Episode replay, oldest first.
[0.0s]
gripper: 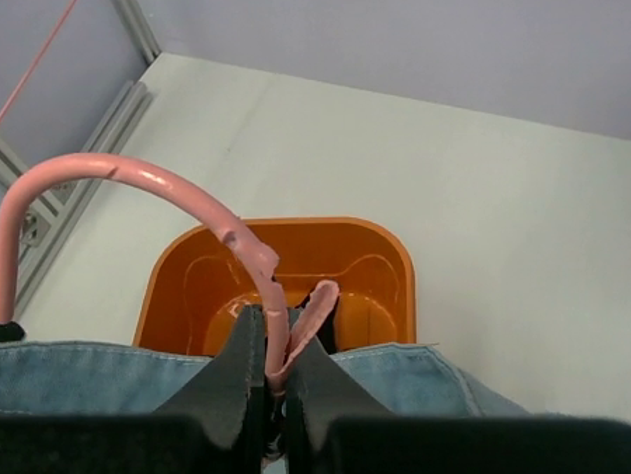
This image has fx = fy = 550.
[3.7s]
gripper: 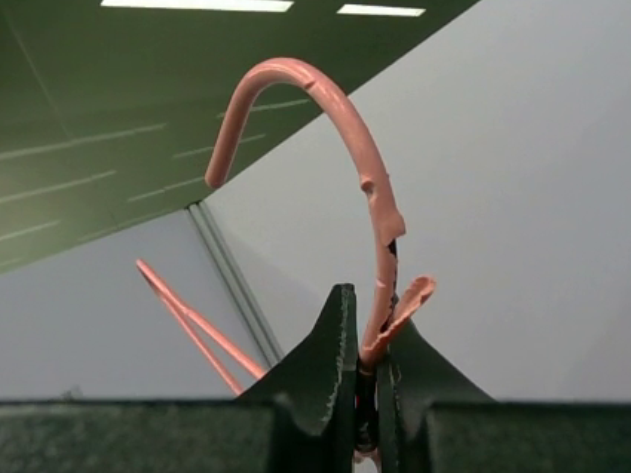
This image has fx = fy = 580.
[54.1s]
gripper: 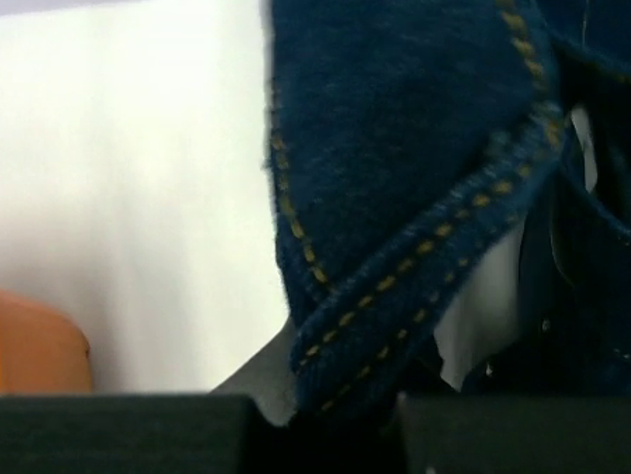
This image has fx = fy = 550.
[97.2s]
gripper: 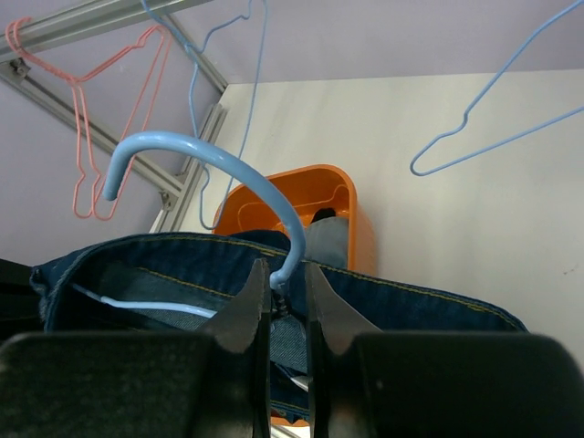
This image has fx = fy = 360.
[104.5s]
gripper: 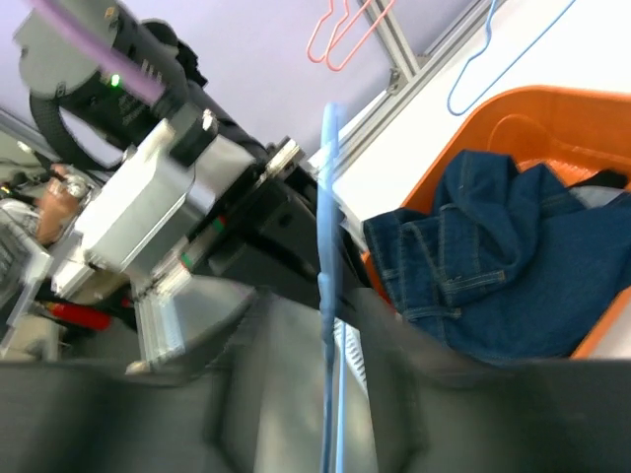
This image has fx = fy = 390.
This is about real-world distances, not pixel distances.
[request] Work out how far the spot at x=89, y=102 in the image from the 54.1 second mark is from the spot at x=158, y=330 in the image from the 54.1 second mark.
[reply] 27.6 centimetres
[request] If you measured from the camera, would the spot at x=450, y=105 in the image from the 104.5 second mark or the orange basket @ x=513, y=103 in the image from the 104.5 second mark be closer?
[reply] the orange basket @ x=513, y=103 in the image from the 104.5 second mark
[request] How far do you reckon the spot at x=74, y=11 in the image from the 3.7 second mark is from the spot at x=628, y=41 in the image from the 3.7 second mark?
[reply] 109.3 centimetres
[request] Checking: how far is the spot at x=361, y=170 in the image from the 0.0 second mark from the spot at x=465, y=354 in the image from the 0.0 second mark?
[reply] 31.7 centimetres
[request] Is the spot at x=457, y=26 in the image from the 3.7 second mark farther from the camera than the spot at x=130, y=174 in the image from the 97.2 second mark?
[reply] no
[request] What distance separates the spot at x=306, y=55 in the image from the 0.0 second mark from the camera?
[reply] 91.3 centimetres
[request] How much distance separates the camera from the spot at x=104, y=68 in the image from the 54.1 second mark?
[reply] 63.3 centimetres
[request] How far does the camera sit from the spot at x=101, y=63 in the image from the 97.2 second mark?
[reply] 80.6 centimetres
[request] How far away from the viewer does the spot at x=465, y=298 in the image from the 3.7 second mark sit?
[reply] 83.5 centimetres
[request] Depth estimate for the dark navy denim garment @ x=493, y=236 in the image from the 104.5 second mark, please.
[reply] 38.6 centimetres
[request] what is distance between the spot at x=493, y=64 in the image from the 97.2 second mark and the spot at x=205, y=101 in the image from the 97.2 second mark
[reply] 77.0 centimetres
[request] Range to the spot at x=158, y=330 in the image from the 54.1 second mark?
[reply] 53.8 centimetres
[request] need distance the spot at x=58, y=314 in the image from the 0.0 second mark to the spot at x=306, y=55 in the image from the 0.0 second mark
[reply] 56.5 centimetres
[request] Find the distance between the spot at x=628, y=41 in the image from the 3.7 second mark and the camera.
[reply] 61.5 centimetres
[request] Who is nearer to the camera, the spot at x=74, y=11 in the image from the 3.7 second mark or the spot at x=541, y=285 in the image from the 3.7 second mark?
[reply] the spot at x=541, y=285 in the image from the 3.7 second mark
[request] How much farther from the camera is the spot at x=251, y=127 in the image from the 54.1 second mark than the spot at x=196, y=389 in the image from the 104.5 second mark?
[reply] 53.0 centimetres
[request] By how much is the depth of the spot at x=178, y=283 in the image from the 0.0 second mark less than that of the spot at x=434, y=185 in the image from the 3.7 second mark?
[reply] 16.9 centimetres
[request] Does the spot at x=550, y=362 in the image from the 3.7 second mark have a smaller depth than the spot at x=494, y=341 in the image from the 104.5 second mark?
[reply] no
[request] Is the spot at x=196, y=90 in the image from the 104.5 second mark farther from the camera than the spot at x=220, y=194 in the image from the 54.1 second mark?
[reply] no
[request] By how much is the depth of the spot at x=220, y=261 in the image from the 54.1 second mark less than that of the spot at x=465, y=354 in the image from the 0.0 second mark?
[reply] 11.6 centimetres
